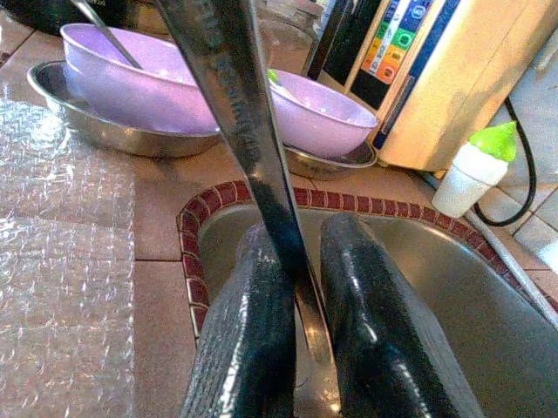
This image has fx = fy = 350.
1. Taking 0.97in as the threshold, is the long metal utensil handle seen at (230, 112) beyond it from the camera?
Yes
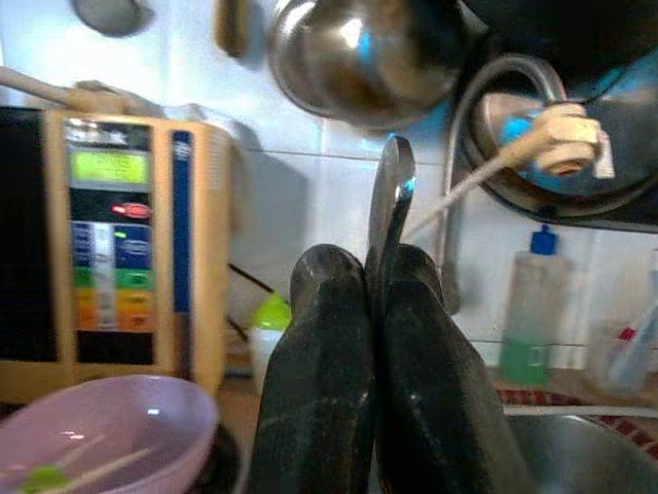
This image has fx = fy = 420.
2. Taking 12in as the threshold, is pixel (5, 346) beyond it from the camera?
Yes
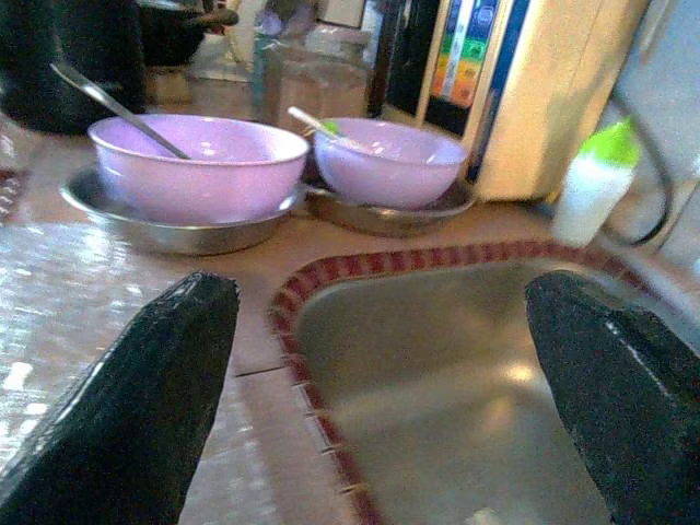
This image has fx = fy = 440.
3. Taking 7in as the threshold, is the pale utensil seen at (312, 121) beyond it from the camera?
Yes
